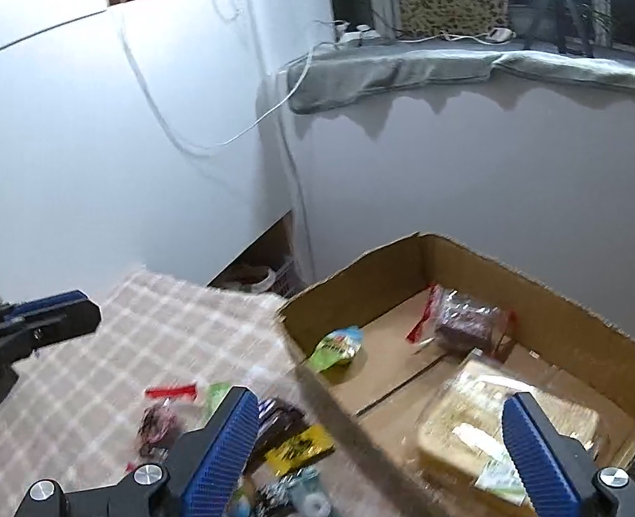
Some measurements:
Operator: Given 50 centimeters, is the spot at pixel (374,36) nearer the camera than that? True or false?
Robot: false
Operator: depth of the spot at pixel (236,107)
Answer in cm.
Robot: 71.9
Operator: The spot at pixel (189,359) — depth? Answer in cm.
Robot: 38.0
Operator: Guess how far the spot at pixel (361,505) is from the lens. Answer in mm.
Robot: 224
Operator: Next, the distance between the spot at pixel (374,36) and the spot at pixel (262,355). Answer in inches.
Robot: 35.1
